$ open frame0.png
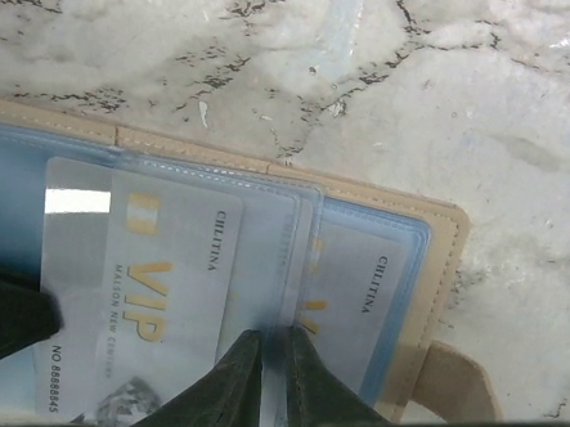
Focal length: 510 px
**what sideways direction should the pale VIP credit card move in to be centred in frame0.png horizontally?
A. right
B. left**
A

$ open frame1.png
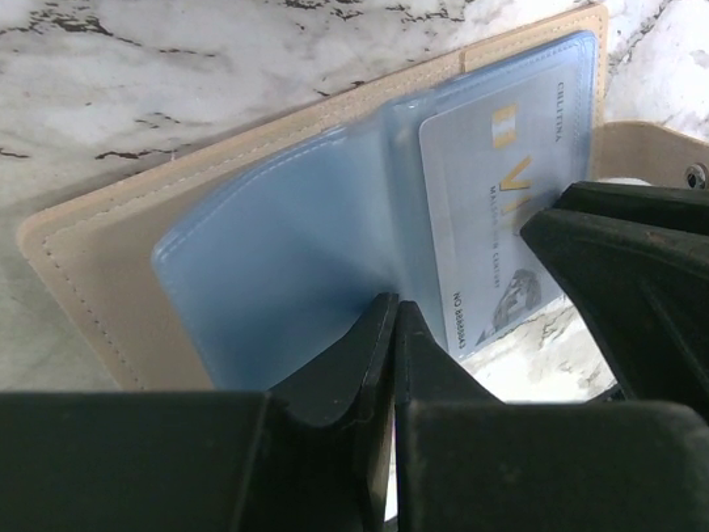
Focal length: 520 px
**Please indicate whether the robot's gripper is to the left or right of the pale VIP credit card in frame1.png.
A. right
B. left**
B

